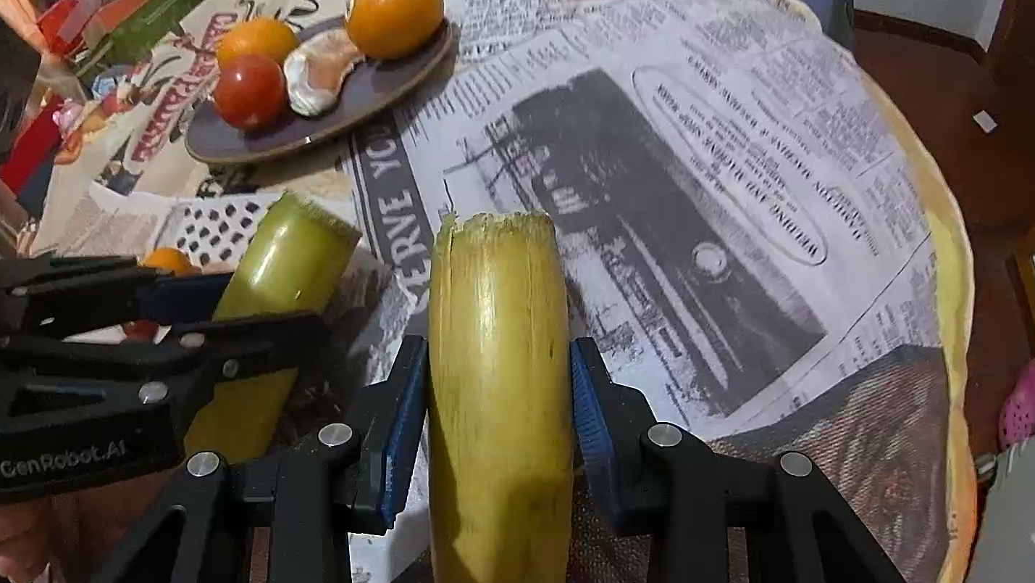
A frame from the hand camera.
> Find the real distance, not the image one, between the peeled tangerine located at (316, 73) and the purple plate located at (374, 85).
1.6 inches
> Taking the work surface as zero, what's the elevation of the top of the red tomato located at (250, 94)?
2.1 inches
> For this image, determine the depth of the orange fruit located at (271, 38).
10.6 inches
